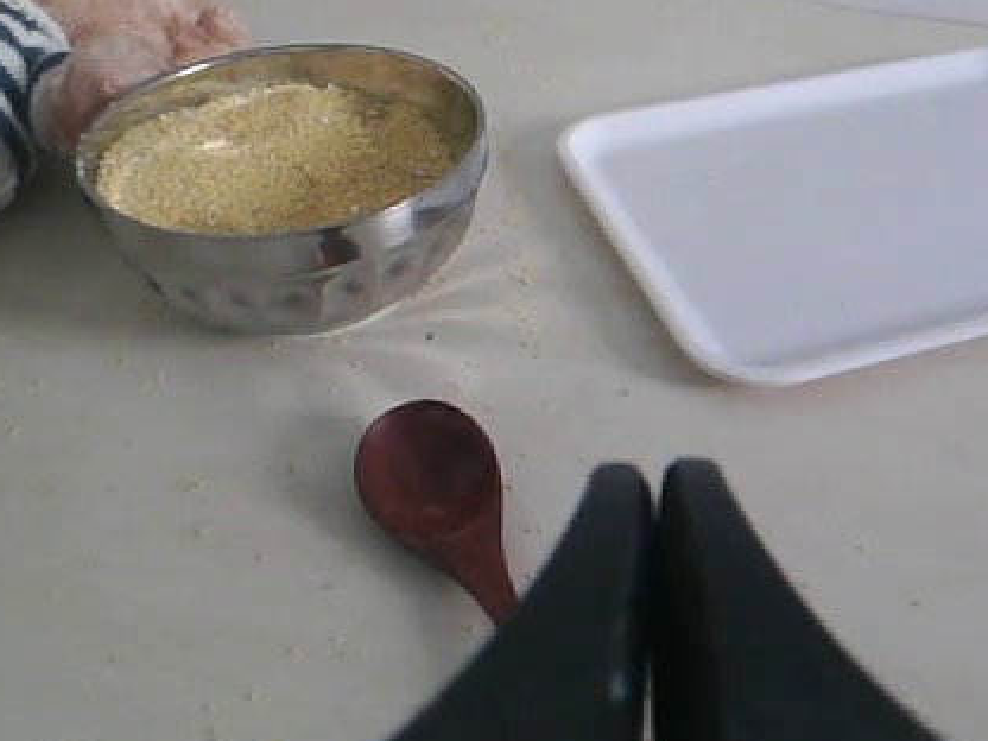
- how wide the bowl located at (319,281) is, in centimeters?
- Roughly 12.6 cm
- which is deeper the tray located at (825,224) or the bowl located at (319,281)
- The tray
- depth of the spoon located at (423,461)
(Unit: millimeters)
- Roughly 361 mm
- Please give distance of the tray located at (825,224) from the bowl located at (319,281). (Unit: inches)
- Roughly 8.2 in
